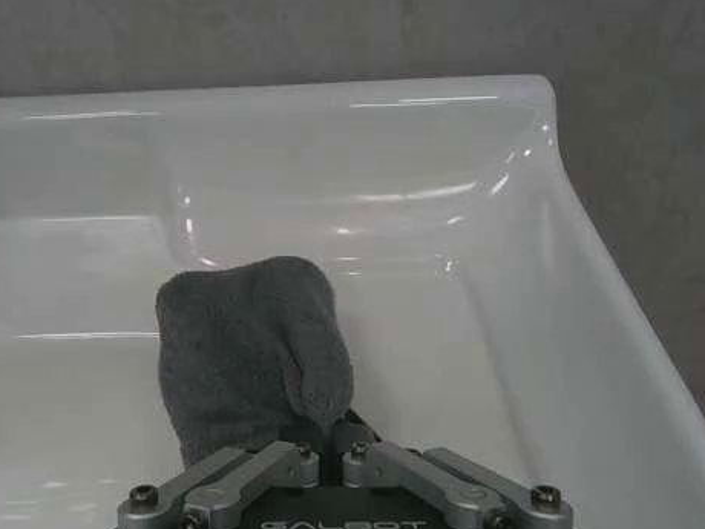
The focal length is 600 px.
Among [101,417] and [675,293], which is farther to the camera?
[675,293]

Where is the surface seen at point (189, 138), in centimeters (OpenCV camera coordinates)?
(-9.3, -7.1, 33.6)

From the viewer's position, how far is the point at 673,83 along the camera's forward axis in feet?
1.27

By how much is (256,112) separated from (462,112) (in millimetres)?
115

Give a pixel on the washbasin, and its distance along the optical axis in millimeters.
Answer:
[547,187], 330 millimeters

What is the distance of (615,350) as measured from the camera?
10.37 inches

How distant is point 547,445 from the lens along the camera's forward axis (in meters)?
0.26

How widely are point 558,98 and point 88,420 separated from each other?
34.0 cm

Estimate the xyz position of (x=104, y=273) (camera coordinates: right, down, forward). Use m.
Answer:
(-0.142, 0.005, 0.330)

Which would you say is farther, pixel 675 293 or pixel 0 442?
pixel 675 293

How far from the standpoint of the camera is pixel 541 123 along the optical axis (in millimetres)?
345

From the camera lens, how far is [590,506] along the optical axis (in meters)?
0.24

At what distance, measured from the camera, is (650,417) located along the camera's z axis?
9.38 inches

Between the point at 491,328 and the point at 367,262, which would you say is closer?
the point at 491,328

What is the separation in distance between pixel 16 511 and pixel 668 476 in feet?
1.12

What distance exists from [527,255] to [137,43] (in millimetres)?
240

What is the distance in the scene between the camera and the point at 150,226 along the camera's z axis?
0.35 meters

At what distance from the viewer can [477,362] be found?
0.30 metres
